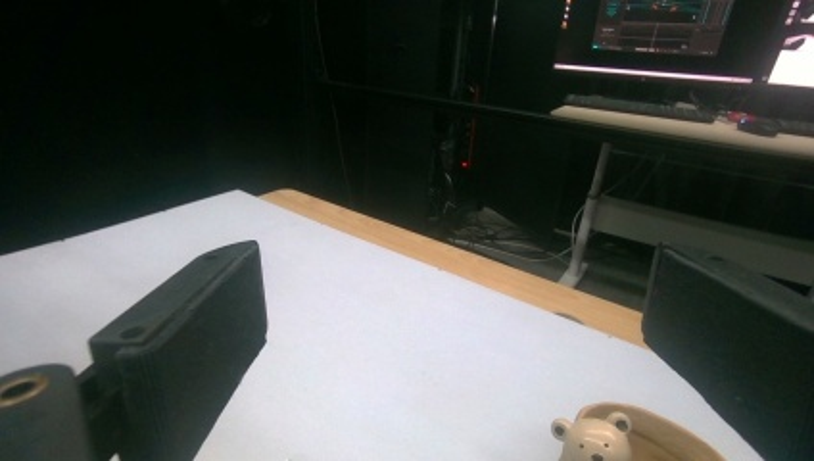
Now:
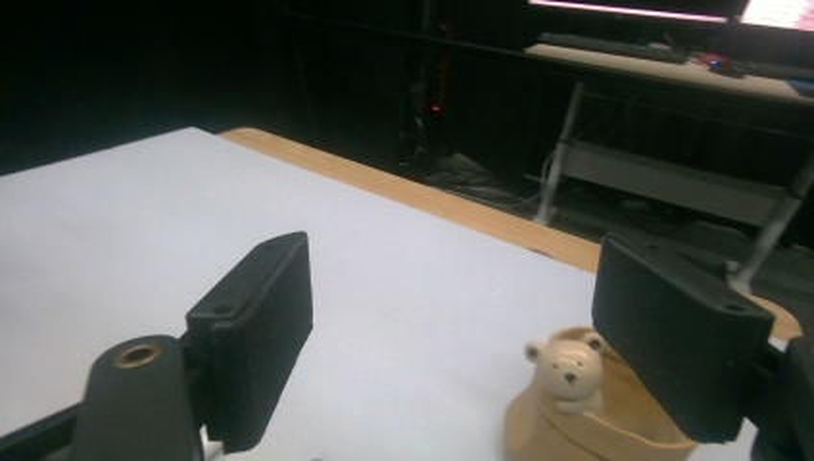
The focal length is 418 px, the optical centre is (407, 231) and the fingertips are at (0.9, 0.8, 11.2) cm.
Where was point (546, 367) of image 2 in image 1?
[572, 447]
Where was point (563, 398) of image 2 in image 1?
out of view
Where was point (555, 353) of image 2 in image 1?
[582, 432]
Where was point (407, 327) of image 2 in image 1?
[434, 393]
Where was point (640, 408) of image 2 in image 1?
out of view
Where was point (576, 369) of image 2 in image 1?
[603, 450]
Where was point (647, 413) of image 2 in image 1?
out of view
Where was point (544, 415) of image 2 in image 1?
out of view
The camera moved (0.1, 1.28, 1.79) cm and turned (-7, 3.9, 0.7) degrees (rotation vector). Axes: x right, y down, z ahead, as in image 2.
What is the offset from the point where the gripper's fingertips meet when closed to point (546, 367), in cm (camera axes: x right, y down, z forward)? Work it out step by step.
In image 1: (572, 447)
Lens distortion: small, but the parallax is too slight for a reliable depth
Estimated depth ≈ 18.8 cm
Right of the camera = (x − centre x) × depth ÷ focal length = (546 − 407) × 18.8 ÷ 418 = 6.3 cm
Down from the camera = (y − centre y) × depth ÷ focal length = (367 − 231) × 18.8 ÷ 418 = 6.1 cm
From the fingertips = (right, down, depth) − fingertips = (6.3, 6.1, 18.8) − (0.9, 0.8, 11.2) = (5.4, 5.3, 7.6) cm
Would the fingertips close on that exact spot? no
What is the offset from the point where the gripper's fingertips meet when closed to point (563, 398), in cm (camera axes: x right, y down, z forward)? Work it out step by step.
In image 1: out of view, so can't triangulate
Estimated depth ≈ 19.0 cm
Right of the camera = (x − centre x) × depth ÷ focal length = (563 − 407) × 19.0 ÷ 418 = 7.1 cm
Down from the camera = (y − centre y) × depth ÷ focal length = (398 − 231) × 19.0 ÷ 418 = 7.6 cm
From the fingertips = (right, down, depth) − fingertips = (7.1, 7.6, 19.0) − (0.9, 0.8, 11.2) = (6.2, 6.8, 7.8) cm
Would the fingertips close on that exact spot? no
